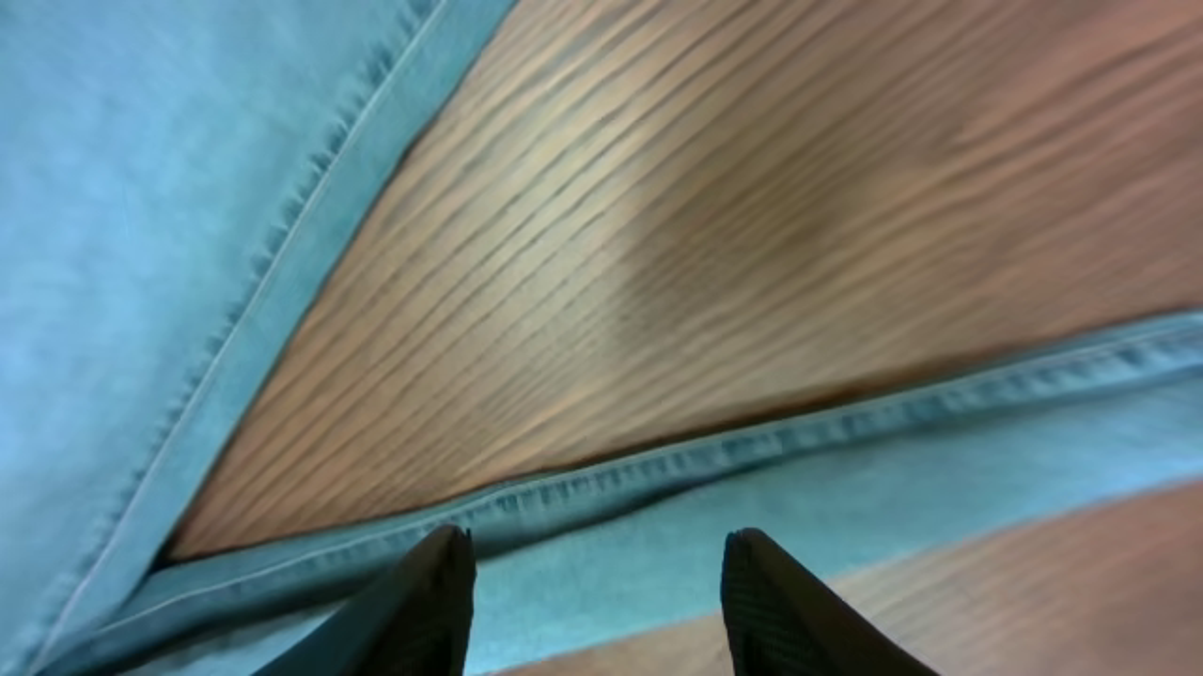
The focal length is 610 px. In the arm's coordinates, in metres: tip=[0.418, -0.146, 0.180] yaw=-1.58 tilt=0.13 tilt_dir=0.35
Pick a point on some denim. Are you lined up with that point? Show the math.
Denim: pixel (878, 477)
Going straight down, the gripper lands at: (617, 285)
Offset right in the picture ≈ 0.126 m
Offset up in the picture ≈ -0.089 m
Picture right, in the arm's axes = (cos(yaw), sin(yaw)) = (cos(-1.58), sin(-1.58)) = (-0.009, -1.000)
Picture up, in the arm's axes = (-sin(yaw), cos(yaw)) = (1.000, -0.009)
Move = offset right * picture right + offset up * picture up = 0.126 * (-0.009, -1.000) + (-0.089) * (1.000, -0.009) = (-0.090, -0.125) m
Target = tip + move = (0.418, -0.146) + (-0.090, -0.125) = (0.328, -0.271) m
Distance to move = sqrt((-0.090)^2 + (-0.125)^2) = 0.154 m
Lined up (within 0.02 m)? 0.154 >= 0.02, so no
